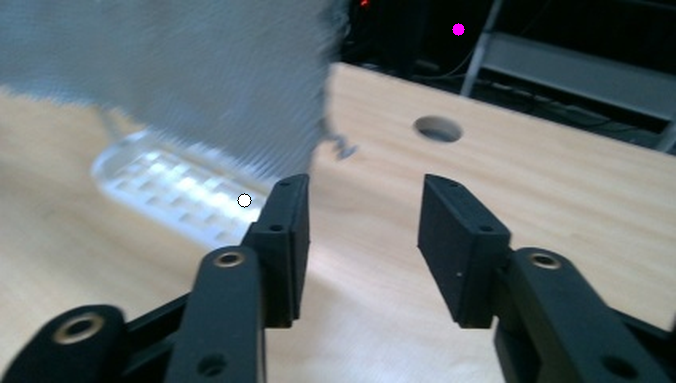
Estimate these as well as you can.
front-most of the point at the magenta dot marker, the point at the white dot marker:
the point at the white dot marker
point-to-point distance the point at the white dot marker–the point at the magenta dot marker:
1.808 m
